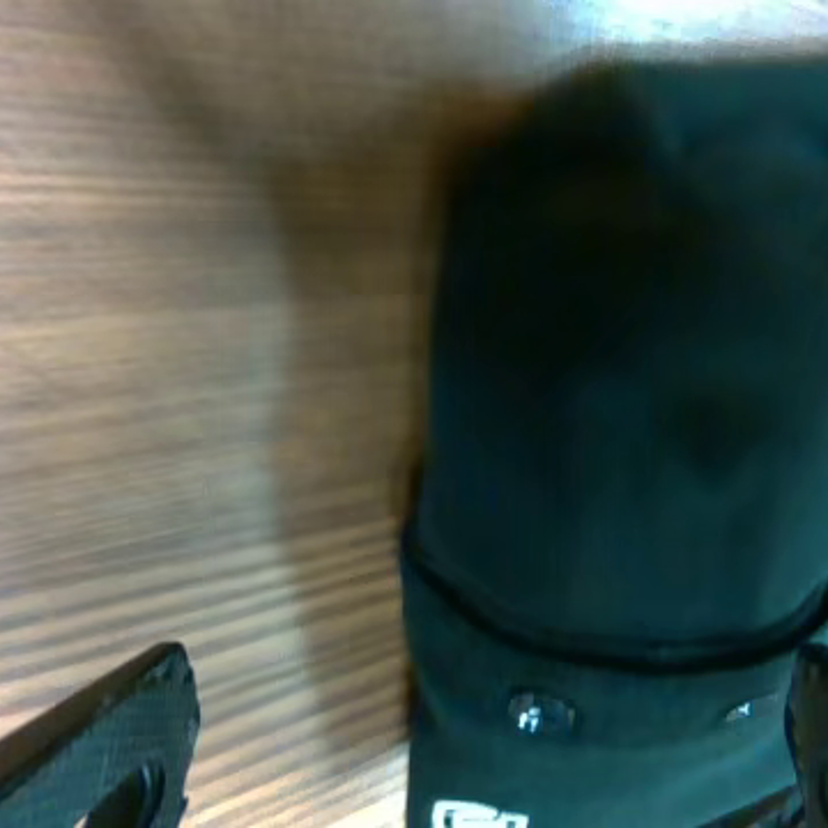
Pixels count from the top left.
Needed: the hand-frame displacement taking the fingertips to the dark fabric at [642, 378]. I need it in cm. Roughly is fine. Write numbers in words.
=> Right by two centimetres / up by three centimetres / forward by four centimetres
